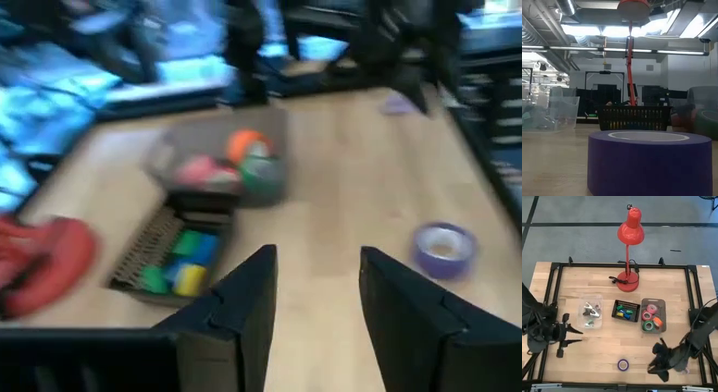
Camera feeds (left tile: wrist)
The real-world width of the purple tape roll seen at (444, 249) is close to 6 centimeters.
The purple tape roll seen at (444, 249) lies at roughly 39 centimeters from the camera.
